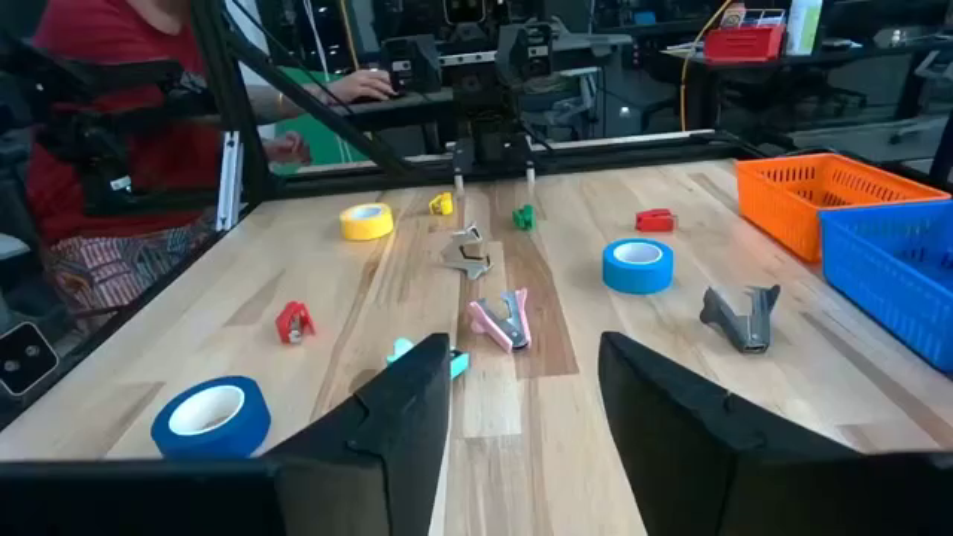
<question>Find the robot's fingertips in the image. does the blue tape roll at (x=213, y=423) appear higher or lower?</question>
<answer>lower</answer>
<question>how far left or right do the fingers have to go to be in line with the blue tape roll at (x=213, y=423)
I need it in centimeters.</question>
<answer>18.0 to the left</answer>
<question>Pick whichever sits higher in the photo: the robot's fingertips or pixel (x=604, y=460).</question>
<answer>the robot's fingertips</answer>
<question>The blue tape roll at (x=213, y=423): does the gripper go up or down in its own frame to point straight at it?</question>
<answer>down</answer>
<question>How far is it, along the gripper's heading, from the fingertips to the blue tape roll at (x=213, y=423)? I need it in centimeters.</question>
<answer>14.8</answer>
